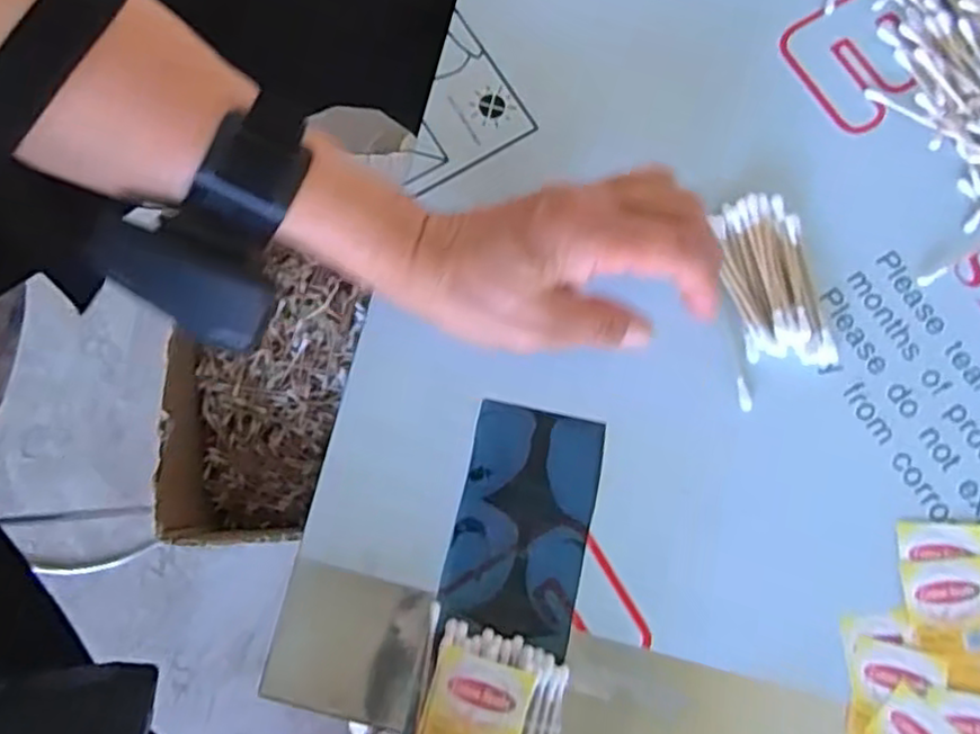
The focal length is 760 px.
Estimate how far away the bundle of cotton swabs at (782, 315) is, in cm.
36.6
